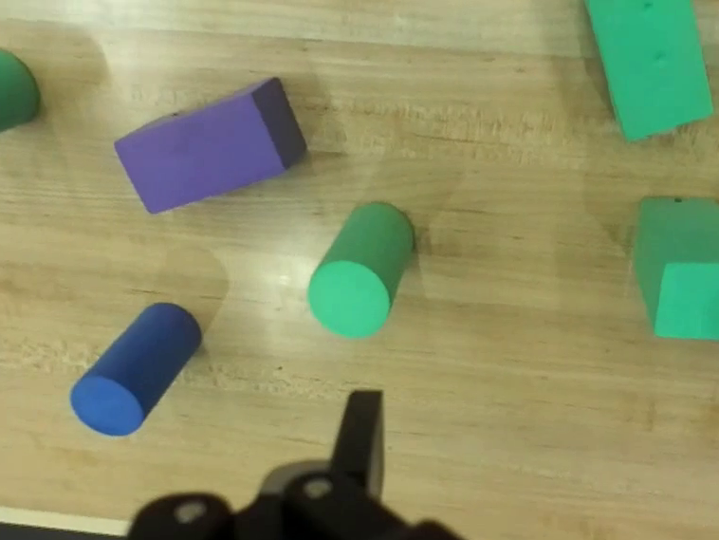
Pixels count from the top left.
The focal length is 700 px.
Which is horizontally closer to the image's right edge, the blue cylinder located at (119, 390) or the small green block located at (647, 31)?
the small green block
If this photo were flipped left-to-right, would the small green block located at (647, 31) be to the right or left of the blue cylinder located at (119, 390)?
left
